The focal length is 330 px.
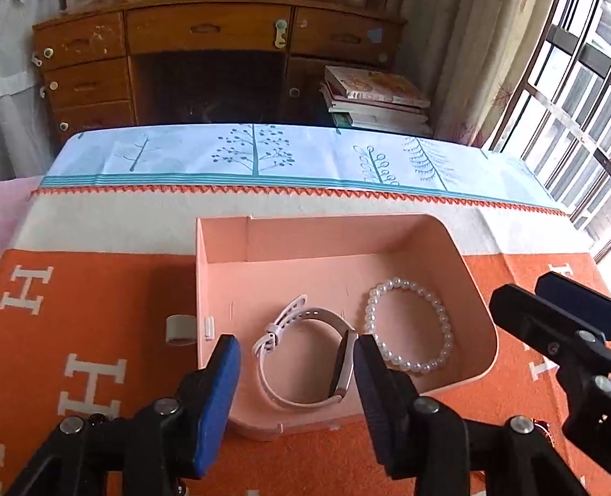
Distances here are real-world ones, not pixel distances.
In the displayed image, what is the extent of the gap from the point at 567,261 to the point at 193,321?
40.2 centimetres

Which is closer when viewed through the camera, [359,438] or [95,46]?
[359,438]

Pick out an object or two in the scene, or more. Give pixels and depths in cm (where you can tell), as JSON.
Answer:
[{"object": "pink box", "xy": [333, 234], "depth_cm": 23.8}, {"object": "wooden desk", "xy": [209, 27], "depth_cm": 77.8}, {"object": "watch", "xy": [342, 363], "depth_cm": 18.5}, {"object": "white pearl bracelet", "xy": [444, 321]}]

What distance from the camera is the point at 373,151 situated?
373 mm

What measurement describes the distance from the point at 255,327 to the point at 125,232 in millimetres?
137

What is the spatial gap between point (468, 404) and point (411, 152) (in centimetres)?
30.0

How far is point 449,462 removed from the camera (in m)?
0.054

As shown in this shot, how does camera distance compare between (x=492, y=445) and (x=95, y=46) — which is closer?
(x=492, y=445)

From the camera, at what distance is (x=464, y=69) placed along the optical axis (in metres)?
0.604

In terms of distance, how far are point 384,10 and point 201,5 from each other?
58.3 centimetres

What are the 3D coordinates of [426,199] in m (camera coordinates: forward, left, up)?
(0.325, -0.125, 0.050)

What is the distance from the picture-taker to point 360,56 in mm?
905

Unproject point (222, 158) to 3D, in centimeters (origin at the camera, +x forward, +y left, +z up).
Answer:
(32.5, 8.5, 9.2)

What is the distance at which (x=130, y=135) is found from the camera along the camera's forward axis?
335 mm

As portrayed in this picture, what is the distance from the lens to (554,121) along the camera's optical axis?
2.018 feet

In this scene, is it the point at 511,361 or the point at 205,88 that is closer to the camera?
the point at 511,361

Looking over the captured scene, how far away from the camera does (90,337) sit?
0.609 ft

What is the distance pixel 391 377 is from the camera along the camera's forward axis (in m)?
0.091
